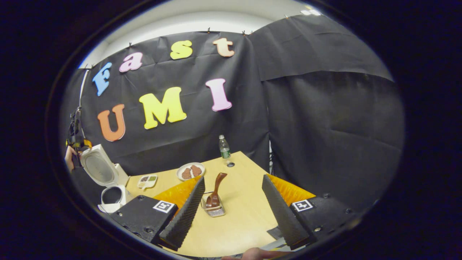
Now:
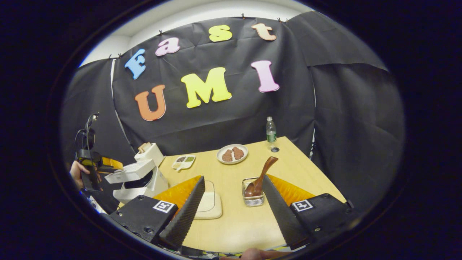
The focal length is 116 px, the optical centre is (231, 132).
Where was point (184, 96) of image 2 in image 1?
[142, 116]
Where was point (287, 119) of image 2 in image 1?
[242, 134]
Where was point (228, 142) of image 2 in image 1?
[186, 161]
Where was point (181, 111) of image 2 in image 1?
[140, 131]
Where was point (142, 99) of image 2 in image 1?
[104, 118]
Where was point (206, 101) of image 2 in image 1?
[162, 122]
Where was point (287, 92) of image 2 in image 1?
[240, 108]
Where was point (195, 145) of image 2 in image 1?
[156, 165]
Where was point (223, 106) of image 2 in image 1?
[179, 126]
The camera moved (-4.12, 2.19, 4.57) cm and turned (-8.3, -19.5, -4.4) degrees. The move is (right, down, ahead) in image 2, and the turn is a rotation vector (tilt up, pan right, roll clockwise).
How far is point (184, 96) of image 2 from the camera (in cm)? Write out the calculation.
Same point in image 1: (142, 116)
Lens distortion: too large to triangulate
Estimated depth ≈ 82.1 cm
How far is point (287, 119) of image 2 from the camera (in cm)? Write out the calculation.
Same point in image 1: (242, 134)
Lens distortion: too large to triangulate
Estimated depth ≈ 87.9 cm
